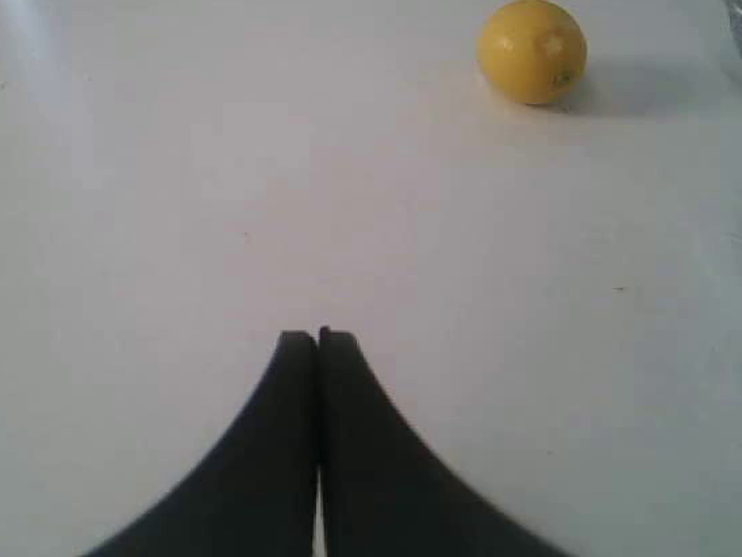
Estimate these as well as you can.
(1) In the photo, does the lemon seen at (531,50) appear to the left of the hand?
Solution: no
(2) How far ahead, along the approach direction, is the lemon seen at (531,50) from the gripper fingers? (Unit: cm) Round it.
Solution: 28 cm in the pointing direction.
